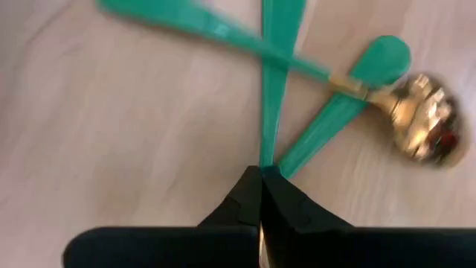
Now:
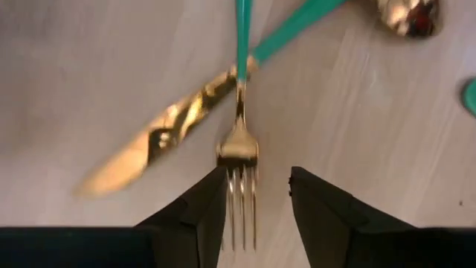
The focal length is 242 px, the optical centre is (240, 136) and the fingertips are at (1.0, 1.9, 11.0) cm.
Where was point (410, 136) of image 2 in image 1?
out of view
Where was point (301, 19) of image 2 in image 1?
[313, 136]
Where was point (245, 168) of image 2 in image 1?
out of view
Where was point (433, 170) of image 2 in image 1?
out of view
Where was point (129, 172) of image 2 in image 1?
out of view
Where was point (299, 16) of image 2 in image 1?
[311, 131]
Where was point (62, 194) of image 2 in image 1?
out of view
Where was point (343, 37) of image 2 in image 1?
[357, 163]
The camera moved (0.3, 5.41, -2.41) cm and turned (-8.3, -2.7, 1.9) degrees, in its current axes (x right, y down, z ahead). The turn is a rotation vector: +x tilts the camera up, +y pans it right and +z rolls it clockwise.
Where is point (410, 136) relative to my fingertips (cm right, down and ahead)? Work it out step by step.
Same point in image 1: out of view, so can't triangulate
Depth ≈ 15.8 cm
Right of the camera ≈ 11.3 cm
Down from the camera ≈ 0.0 cm
Offset = (right, down, depth) - fingertips = (11.3, 0.0, 15.8) - (1.0, 1.9, 11.0) = (10.3, -1.9, 4.8) cm
Between the fingers? no
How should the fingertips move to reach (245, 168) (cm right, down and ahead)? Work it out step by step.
Same point in image 1: out of view, so can't triangulate
Depth ≈ 15.0 cm
Right of the camera = (x - centre x) × depth / focal length = (245 - 240) × 15.0 / 242 = 0.3 cm
Down from the camera = (y - centre y) × depth / focal length = (168 - 136) × 15.0 / 242 = 2.0 cm
Offset = (right, down, depth) - fingertips = (0.3, 2.0, 15.0) - (1.0, 1.9, 11.0) = (-0.7, 0.1, 4.0) cm
Between the fingers? no
